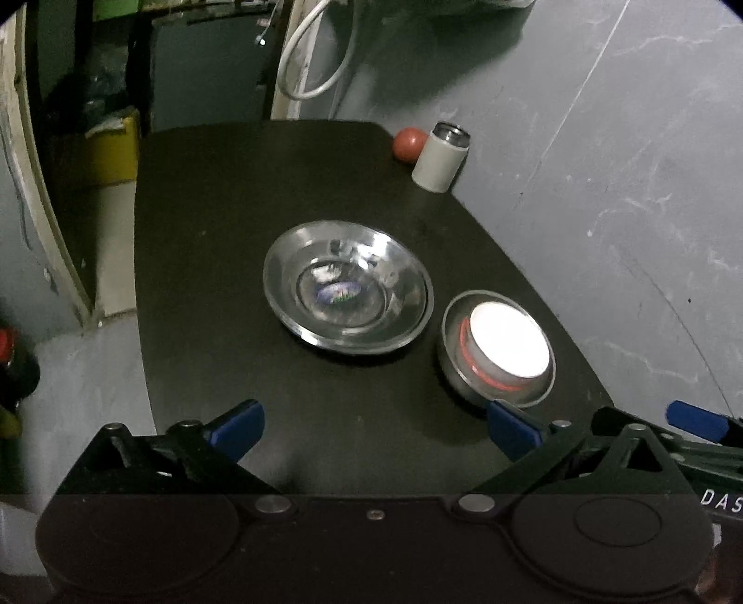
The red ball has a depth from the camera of 53.1 cm.
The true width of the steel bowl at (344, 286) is 16.3 cm.
